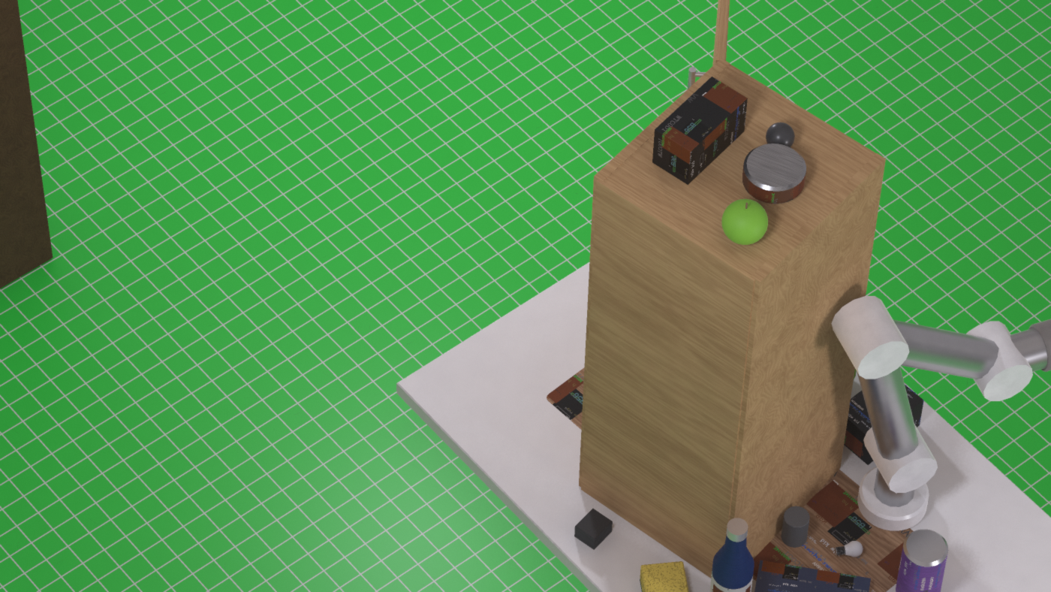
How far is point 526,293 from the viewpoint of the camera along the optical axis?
6551 mm

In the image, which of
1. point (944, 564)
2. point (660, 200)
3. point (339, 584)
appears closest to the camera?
point (660, 200)

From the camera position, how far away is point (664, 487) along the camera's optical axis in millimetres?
5286

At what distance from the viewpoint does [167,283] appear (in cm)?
655.1

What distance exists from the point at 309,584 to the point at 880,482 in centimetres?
120.3

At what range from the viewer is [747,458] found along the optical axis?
5.121 m

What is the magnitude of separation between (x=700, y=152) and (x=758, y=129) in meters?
0.127

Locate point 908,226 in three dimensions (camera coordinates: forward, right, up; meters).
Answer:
(6.664, 0.710, 0.129)

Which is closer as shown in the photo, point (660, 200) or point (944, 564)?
point (660, 200)

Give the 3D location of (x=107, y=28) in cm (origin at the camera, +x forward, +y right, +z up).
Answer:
(693.7, -80.5, 51.4)

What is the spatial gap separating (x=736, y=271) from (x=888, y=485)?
666 mm

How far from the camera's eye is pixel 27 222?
254.22 inches

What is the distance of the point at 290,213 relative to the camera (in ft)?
21.845

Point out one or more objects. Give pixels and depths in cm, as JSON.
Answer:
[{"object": "block", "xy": [593, 529], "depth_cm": 537.9}, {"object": "bottle", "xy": [733, 561], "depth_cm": 517.7}]

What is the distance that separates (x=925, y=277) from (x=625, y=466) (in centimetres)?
142.4

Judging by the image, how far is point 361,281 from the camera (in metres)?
6.562

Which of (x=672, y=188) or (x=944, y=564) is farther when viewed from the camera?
(x=944, y=564)

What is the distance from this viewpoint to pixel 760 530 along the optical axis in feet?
17.518
